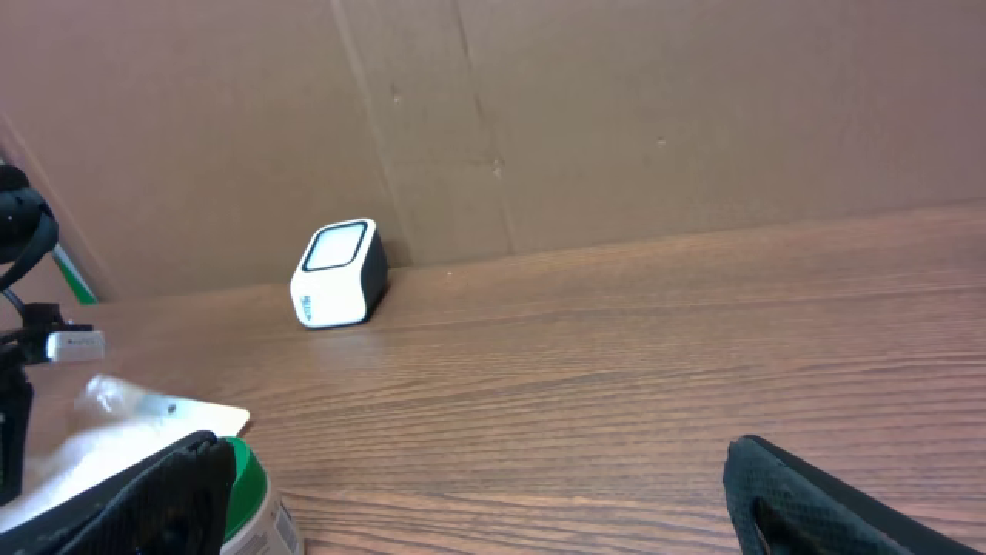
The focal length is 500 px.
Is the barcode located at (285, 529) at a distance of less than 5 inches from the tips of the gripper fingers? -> No.
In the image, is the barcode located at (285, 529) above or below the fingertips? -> Below.
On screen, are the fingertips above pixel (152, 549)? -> Yes.
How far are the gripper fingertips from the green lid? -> 8.9 inches.
